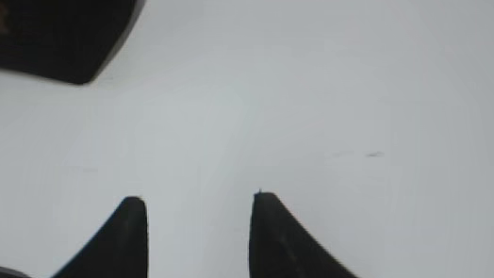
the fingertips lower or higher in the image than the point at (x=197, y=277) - Higher.
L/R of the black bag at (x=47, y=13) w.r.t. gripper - Left.
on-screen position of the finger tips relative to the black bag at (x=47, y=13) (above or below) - Below.
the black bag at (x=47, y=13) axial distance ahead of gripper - 311 mm.
